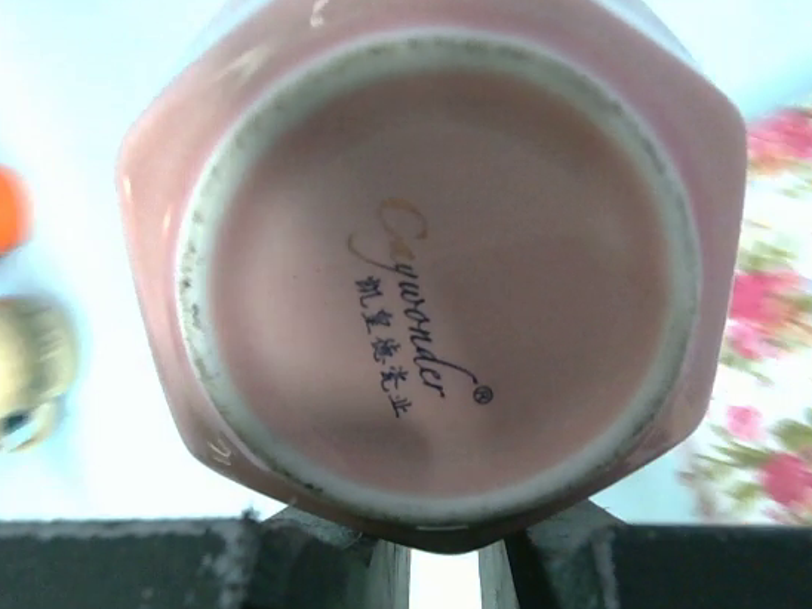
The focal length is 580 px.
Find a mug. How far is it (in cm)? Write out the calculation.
Position in the image: (431, 221)
Edges: (134, 271), (731, 271)
Size in pixels = 731 - 134 = 597 px
True size ~ 7.3 cm
Distance = focal length * true size / size in pixels = 580 * 7.3 / 597 = 7.1 cm
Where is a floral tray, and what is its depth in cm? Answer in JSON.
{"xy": [806, 436], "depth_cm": 27.3}
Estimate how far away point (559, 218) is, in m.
0.07
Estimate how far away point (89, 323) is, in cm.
53.6
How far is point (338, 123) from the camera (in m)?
0.06
